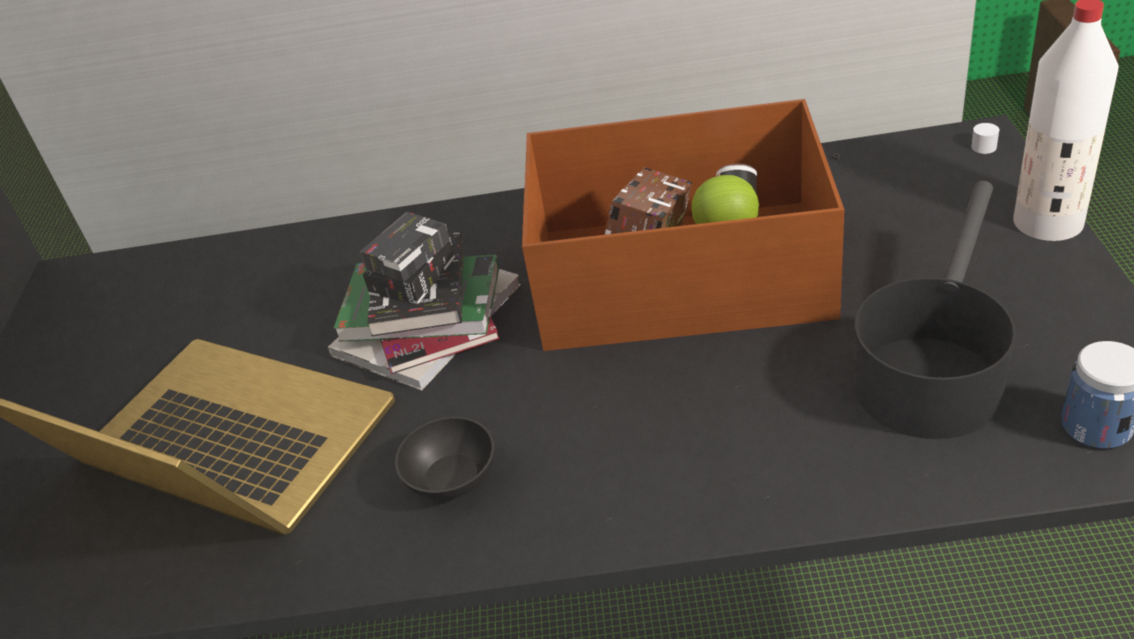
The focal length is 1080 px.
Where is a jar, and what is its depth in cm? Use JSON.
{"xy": [1101, 396], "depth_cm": 110.8}
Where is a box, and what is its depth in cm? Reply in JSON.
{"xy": [405, 246], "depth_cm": 136.8}
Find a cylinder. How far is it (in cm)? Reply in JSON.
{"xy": [985, 138], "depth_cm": 157.5}
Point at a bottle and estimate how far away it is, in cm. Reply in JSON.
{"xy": [1066, 128], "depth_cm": 131.6}
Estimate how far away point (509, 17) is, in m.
1.714
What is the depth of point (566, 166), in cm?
151.3
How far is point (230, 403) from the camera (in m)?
1.384
